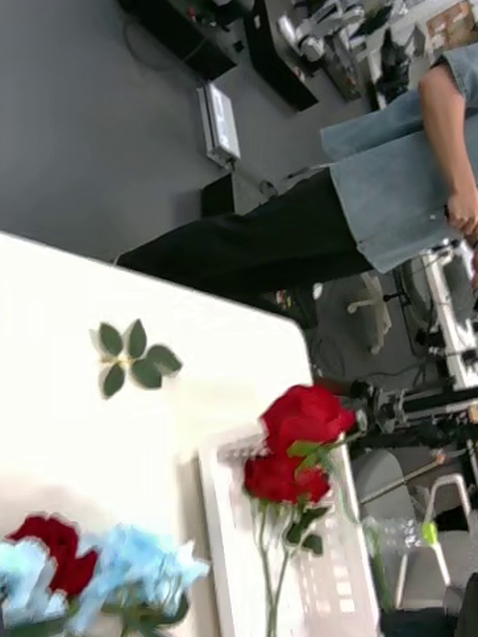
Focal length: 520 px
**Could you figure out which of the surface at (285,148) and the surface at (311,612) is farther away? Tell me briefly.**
The surface at (285,148), it's more distant.

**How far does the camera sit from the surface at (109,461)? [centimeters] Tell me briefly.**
Depth: 58.0cm.

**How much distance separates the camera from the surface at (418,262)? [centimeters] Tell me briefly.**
The depth is 316.7cm.

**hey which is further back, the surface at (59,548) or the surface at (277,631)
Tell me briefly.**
The surface at (277,631).

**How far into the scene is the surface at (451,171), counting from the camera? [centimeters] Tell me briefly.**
About 106.4cm.

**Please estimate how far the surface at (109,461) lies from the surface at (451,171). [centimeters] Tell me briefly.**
88.5cm

